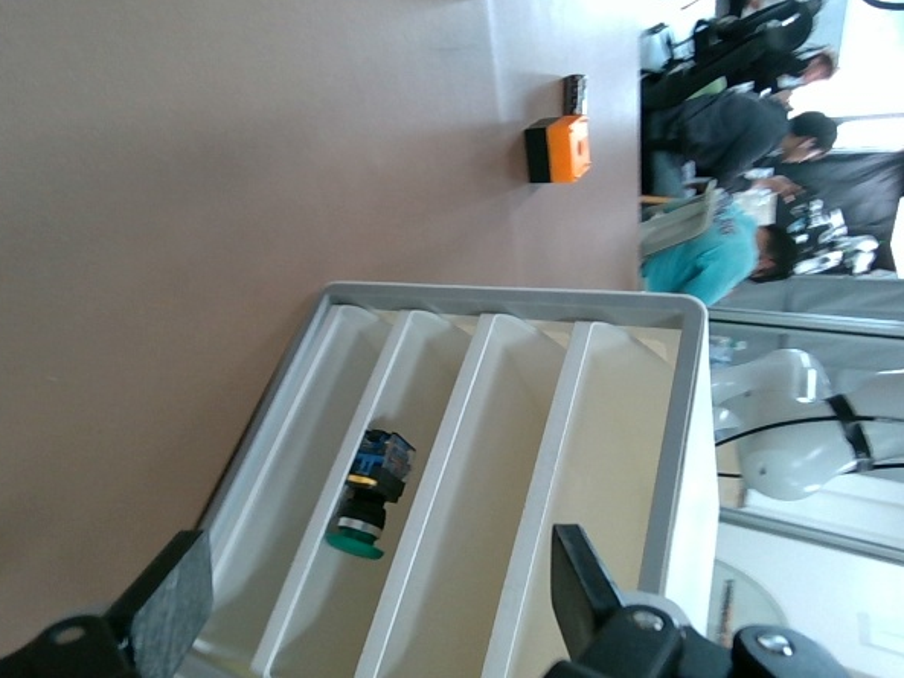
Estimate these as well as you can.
What distance is the drawer located at (439, 511) from the robot's fingertips? A rough figure will do. Write numbers in words.
Answer: Nineteen centimetres.
How far past the fingertips, in the pointing direction, is the button located at (366, 491)? A rough figure will do. Write numbers in words.
Answer: Twenty-one centimetres.
Is the closest approach of the TCP's axis to the button located at (366, 491) within 5 centimetres?
Answer: No.
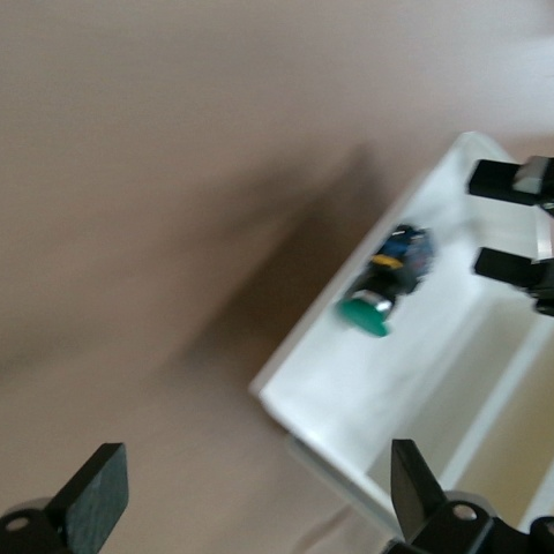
What distance is the green-capped button located at (384, 294) from the robot's fingertips? A rough figure will do. Write numbers in words.
Answer: Twenty centimetres.
